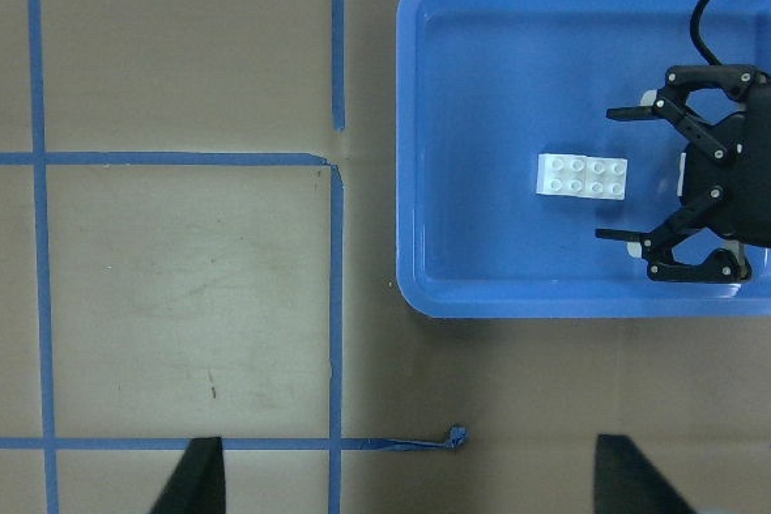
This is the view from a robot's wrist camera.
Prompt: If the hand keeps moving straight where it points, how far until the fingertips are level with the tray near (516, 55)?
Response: 34.8 centimetres

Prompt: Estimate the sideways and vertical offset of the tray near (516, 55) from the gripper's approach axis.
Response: 10.7 centimetres right, 15.5 centimetres up

